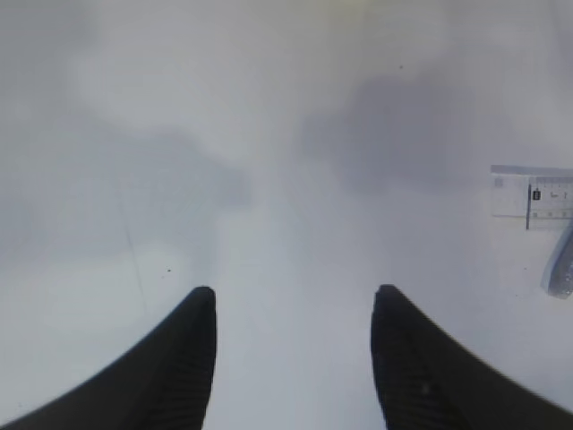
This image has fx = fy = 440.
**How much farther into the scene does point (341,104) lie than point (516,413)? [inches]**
7.3 in

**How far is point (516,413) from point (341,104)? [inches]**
8.0 in

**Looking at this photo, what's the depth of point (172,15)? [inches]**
9.4 in

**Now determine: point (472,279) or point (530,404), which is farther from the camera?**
point (472,279)

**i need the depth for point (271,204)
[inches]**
9.6 in

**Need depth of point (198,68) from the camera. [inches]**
9.4 in

